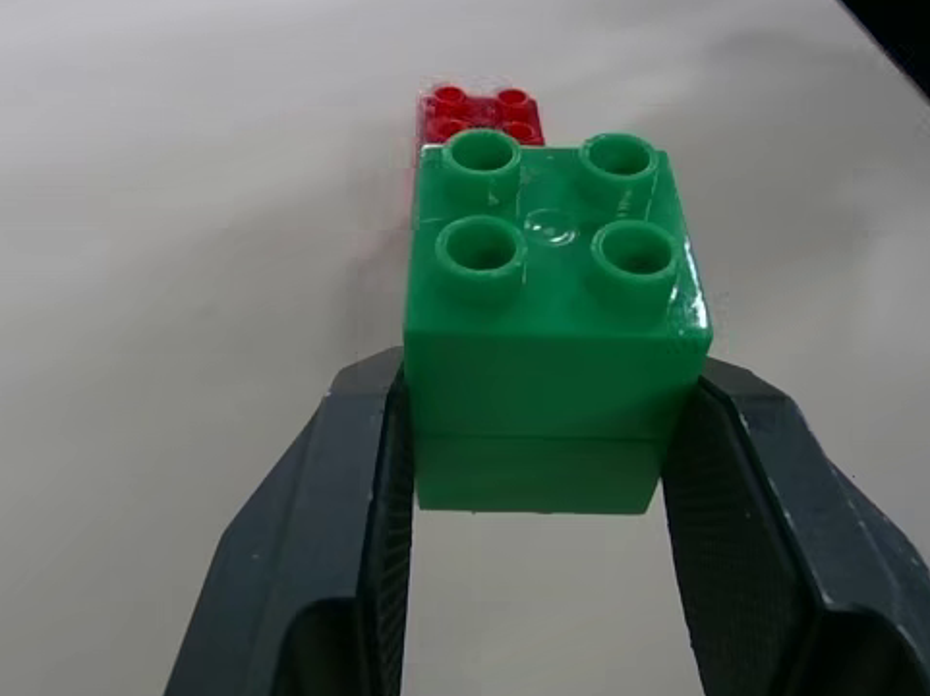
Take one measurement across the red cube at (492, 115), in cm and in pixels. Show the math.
Actual span ~ 3.3 cm
Edges: (422, 115), (538, 115)
Span in pixels = 538 - 422 = 116 px
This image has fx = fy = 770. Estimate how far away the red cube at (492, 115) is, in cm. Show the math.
Distance = focal length * actual span / span in pixels = 770 * 3.3 / 116 = 21.9 cm
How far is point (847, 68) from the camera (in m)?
0.29
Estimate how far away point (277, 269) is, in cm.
19.4
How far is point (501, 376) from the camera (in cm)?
8.6
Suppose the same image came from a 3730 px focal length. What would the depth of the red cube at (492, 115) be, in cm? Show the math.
Distance = focal length * actual span / span in pixels = 3730 * 3.3 / 116 = 106.1 cm
